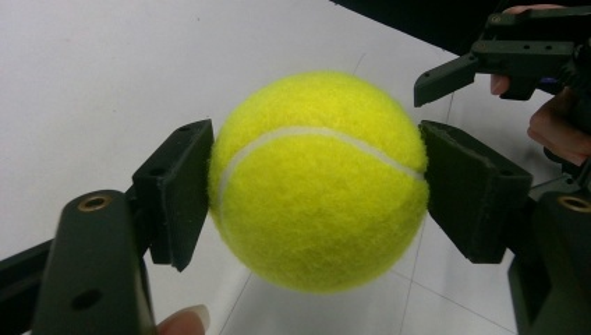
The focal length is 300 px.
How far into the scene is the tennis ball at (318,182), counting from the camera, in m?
Its depth is about 0.081 m.
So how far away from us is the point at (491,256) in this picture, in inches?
Looks like 3.3 in.
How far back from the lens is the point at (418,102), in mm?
Roughly 205 mm from the viewpoint.
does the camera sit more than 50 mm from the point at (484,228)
Yes.
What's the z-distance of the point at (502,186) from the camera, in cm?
About 7.4 cm from the camera.
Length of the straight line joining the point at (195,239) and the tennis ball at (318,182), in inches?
Just about 1.7 in.
